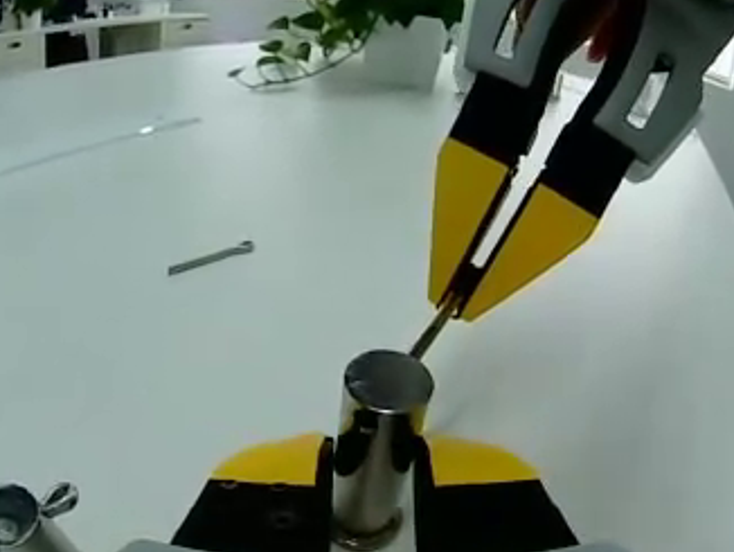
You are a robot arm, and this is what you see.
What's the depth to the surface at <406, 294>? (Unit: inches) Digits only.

9.6

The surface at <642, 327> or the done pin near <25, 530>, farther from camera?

surface at <642, 327>

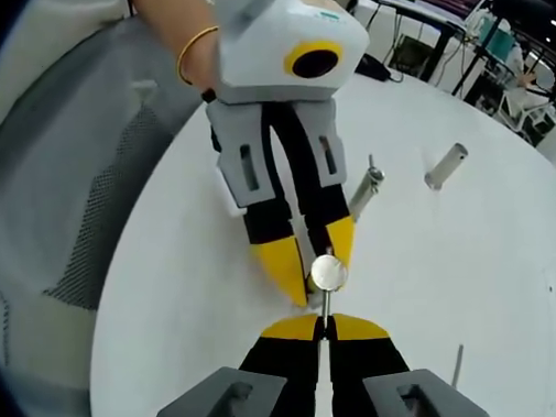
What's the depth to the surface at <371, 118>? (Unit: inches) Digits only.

11.6

